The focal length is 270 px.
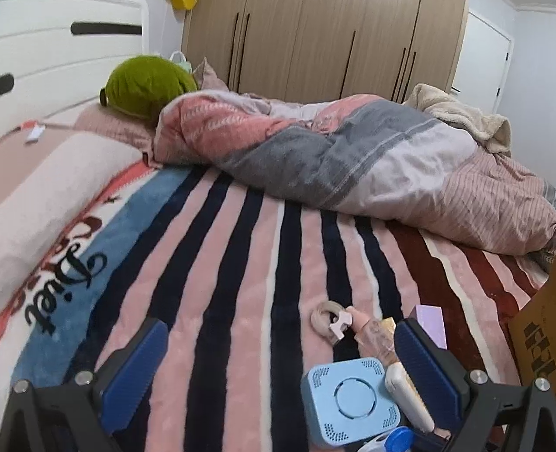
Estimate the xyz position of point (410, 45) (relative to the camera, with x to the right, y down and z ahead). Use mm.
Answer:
(993, -1388, 1508)

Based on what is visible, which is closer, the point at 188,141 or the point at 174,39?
the point at 188,141

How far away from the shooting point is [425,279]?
35.1cm

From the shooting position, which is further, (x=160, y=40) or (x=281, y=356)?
(x=160, y=40)

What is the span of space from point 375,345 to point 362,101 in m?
0.69

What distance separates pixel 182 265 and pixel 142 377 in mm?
251

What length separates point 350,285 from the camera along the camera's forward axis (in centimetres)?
33.1

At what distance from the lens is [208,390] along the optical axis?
19.8 centimetres

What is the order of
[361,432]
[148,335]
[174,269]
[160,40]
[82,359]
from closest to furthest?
[148,335]
[361,432]
[82,359]
[174,269]
[160,40]

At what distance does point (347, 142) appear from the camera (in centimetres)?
51.6

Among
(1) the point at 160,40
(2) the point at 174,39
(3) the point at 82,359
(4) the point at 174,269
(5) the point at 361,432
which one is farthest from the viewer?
(2) the point at 174,39

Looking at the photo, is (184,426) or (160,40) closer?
(184,426)

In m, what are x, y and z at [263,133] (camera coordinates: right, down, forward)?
(-0.027, -0.171, 0.476)

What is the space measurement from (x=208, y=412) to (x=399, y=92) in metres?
2.22

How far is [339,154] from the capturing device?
470mm

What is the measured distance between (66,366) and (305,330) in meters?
0.26

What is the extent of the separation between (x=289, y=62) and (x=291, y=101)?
31.5cm

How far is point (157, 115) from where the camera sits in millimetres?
536

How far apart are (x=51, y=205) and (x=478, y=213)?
2.439 ft

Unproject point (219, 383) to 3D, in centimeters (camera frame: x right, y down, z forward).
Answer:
(-5.3, 13.9, 20.6)

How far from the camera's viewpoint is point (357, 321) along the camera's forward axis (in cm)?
27.1

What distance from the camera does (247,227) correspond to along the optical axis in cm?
40.6

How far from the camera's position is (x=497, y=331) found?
274mm
